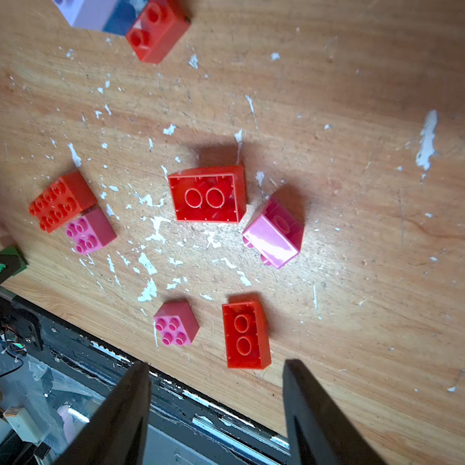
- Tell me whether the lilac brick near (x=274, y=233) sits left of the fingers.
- no
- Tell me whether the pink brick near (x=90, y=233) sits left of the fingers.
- yes
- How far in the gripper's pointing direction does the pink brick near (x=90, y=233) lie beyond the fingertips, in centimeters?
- 14.7 centimeters
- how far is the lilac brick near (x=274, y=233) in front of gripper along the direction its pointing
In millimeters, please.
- 74 millimeters
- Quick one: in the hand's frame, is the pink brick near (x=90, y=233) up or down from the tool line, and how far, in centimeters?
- down 2.4 centimeters
